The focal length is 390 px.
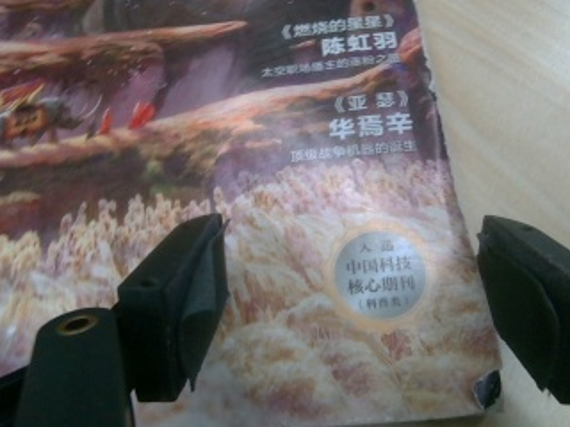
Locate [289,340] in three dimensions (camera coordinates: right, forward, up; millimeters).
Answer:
(1, 92, -30)

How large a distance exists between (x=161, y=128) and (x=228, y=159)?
0.022 meters

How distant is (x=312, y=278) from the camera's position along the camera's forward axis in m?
0.092

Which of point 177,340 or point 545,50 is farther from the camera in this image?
point 545,50

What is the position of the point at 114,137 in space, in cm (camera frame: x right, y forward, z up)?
(-4.9, 11.7, 2.2)

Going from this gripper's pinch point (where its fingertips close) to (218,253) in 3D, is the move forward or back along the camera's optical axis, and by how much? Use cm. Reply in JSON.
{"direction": "back", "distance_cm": 2.3}

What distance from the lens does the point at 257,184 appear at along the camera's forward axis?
0.118 m

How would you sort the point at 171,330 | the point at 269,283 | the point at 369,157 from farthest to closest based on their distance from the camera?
the point at 369,157 > the point at 269,283 > the point at 171,330

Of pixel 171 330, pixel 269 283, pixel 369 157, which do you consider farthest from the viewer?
pixel 369 157

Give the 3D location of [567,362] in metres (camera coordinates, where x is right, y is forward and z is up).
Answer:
(0.048, 0.062, -0.025)

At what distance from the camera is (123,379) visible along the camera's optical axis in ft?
0.178

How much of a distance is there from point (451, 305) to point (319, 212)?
4.4 centimetres

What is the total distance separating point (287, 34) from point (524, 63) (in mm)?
82

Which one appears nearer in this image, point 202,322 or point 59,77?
point 202,322

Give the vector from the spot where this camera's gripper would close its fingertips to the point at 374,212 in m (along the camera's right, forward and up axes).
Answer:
(0.009, 0.001, 0.007)

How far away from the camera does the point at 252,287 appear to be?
0.092 meters

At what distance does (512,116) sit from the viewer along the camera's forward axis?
0.119 meters

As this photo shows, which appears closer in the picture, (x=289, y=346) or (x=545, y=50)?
(x=289, y=346)

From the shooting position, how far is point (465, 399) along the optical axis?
9.3cm

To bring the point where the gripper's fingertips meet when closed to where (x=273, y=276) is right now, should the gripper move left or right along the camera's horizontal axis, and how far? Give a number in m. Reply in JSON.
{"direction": "left", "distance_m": 0.020}

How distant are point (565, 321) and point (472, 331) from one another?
2.7 cm

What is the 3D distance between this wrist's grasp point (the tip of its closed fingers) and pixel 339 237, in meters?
0.002

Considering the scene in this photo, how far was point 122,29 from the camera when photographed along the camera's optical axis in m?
0.140

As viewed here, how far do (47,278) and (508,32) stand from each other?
6.53 inches

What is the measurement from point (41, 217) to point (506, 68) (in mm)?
159

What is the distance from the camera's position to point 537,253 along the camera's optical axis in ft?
0.230

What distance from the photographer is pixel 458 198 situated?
11.3 centimetres
